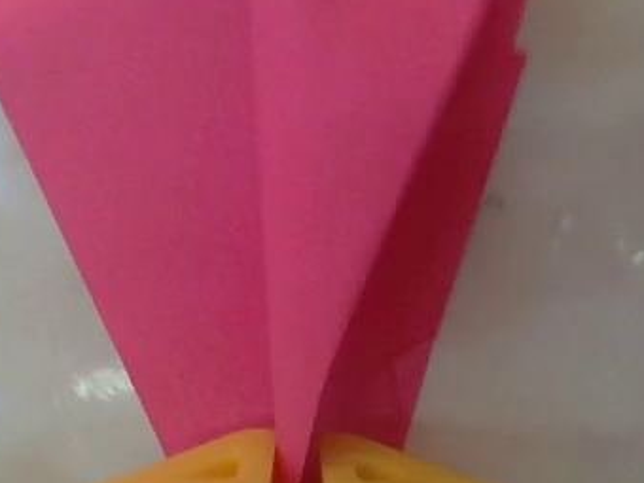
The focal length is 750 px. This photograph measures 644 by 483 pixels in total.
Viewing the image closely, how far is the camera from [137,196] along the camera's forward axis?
0.355 ft

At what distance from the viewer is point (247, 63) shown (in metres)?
0.10

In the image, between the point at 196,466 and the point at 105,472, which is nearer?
the point at 196,466

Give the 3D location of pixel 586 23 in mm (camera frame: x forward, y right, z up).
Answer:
(97, 34, 28)

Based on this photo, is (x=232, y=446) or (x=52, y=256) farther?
(x=52, y=256)

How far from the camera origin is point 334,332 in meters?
0.10

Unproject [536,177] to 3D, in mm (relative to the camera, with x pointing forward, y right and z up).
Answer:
(97, 28, 8)

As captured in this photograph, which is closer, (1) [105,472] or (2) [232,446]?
(2) [232,446]

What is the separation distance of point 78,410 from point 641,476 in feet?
0.25

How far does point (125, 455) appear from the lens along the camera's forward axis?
0.11m

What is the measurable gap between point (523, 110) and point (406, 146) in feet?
0.05

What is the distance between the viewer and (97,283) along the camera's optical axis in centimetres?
11.0

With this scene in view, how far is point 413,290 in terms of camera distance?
0.10m

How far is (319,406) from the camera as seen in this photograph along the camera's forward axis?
97 millimetres

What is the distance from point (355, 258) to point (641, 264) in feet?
0.12

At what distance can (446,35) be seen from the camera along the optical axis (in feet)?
0.31

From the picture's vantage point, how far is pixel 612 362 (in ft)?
0.31

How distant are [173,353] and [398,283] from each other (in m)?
0.03

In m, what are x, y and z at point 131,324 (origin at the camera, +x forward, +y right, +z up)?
(0.108, -0.028, -0.012)

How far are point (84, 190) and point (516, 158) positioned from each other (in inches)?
2.46

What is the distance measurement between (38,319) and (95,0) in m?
0.05
